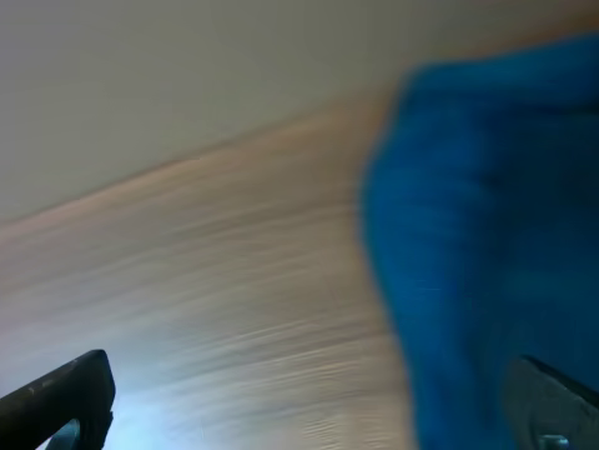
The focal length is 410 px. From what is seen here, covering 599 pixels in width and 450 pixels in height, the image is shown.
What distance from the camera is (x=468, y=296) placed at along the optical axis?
0.914ft

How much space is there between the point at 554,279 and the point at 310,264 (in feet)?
0.603

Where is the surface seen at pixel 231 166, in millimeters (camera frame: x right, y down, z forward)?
(-70, -60, 422)

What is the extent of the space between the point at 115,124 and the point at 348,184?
229mm

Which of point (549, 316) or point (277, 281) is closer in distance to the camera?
point (549, 316)

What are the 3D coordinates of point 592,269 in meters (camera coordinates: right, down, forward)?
(0.200, 0.030, 0.267)

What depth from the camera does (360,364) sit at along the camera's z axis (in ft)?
0.991

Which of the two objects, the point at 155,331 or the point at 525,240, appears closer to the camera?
the point at 525,240

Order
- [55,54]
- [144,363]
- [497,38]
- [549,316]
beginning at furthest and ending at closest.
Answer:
[497,38] → [144,363] → [55,54] → [549,316]

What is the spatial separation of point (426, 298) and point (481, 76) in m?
0.211

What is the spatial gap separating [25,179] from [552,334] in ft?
1.629

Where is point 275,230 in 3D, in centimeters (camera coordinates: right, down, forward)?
(-2.2, 0.5, 37.4)

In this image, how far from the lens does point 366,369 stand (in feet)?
0.983

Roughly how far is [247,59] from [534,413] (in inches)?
13.60

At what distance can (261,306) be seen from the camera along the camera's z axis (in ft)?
1.133

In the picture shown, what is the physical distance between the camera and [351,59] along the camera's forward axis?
1.247ft

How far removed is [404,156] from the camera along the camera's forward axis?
340mm

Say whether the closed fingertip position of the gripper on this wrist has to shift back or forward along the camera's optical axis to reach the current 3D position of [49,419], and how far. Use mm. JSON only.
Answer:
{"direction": "back", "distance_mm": 21}

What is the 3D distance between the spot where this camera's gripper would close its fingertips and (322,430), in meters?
0.226

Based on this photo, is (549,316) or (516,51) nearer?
(549,316)

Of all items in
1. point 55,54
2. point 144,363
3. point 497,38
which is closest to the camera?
point 55,54

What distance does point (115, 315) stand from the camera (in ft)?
1.260

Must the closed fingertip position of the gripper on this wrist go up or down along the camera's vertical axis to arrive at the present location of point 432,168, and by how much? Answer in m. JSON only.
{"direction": "up", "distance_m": 0.081}

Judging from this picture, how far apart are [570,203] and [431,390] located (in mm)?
171

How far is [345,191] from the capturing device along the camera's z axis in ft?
1.215

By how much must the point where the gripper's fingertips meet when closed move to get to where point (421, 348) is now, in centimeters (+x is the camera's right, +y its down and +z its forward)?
(8.1, 5.1, 18.2)

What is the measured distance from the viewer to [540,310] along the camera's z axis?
262mm
